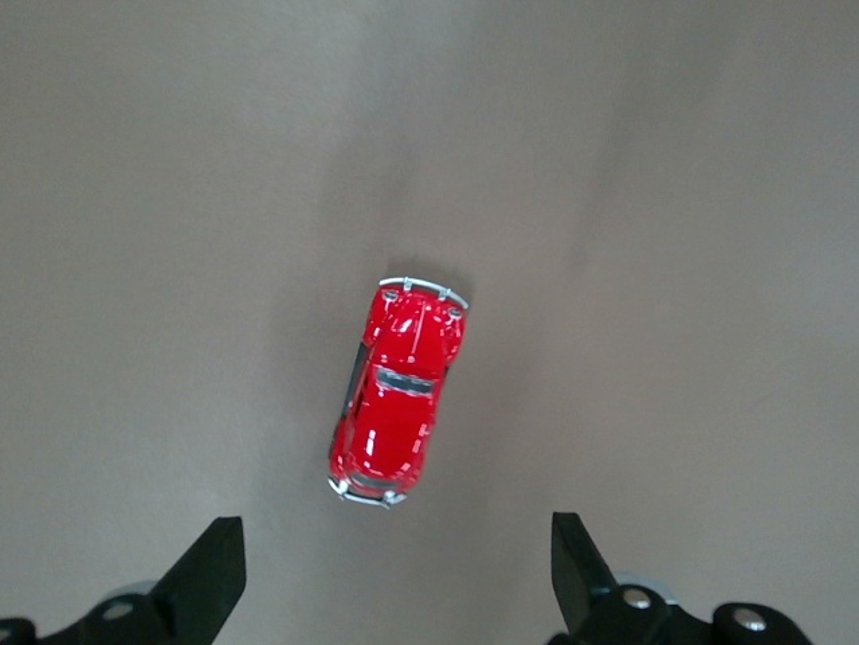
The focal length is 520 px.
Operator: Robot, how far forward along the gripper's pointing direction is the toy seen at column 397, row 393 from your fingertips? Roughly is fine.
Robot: It's 7 cm.
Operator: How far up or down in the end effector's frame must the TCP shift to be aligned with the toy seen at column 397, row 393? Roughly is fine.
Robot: Shift 3 cm up.
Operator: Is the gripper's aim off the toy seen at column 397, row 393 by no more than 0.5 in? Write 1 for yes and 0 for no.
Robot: 0
